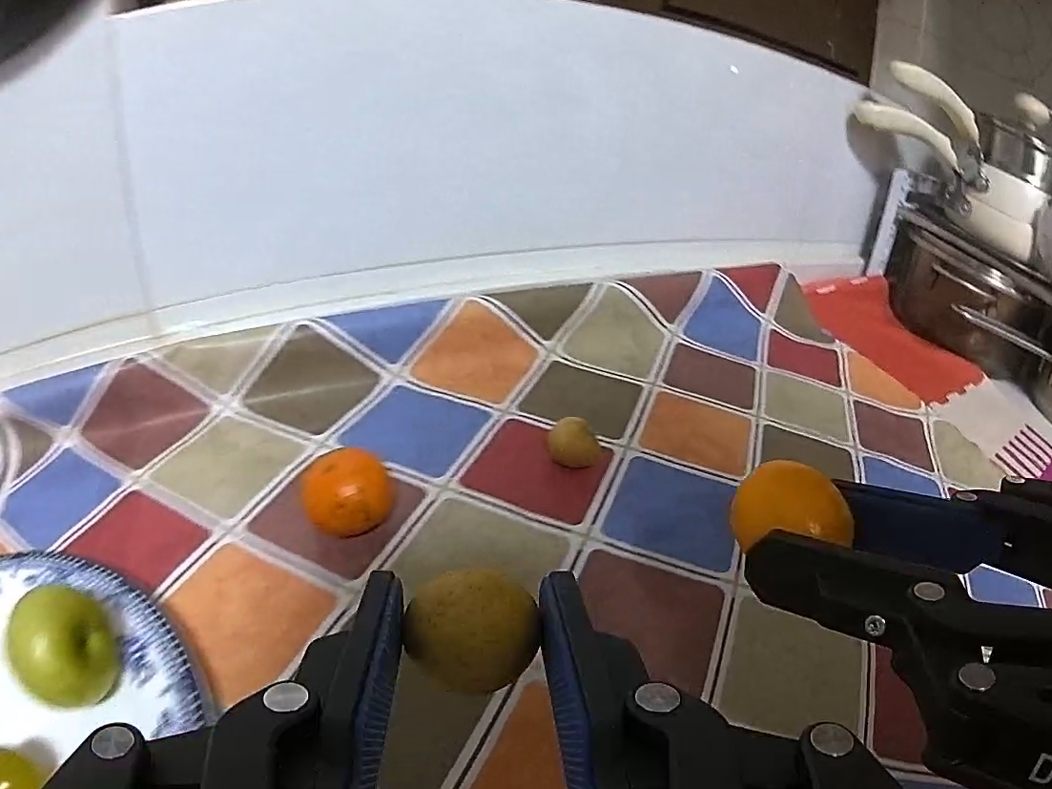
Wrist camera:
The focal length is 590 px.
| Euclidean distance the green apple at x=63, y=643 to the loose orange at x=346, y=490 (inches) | 5.4 |
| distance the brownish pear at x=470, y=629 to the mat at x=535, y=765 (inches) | 4.4 |
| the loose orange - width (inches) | 1.7 |
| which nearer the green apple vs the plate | green apple |
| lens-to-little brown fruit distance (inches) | 11.9 |
